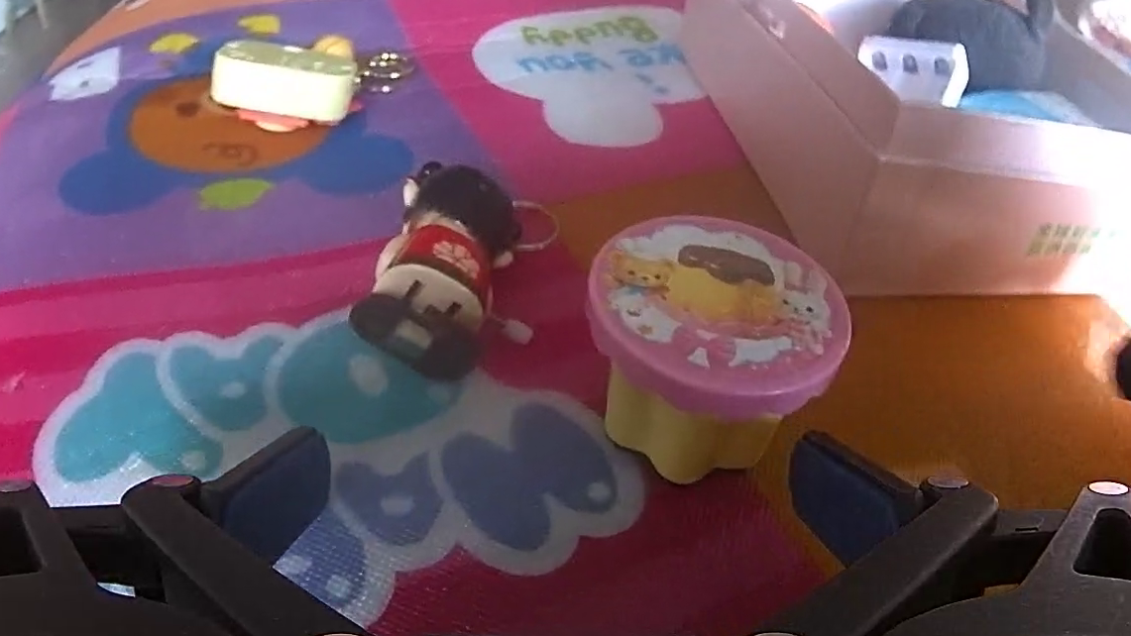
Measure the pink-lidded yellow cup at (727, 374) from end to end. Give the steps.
Physical size ≈ 5.8 cm
Endpoints: (701, 215), (743, 469)
Apparent size = √((743 - 701)² + (469 - 215)²) = 257 px
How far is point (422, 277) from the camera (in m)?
0.171
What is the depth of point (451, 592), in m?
0.133
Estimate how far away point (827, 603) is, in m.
0.069
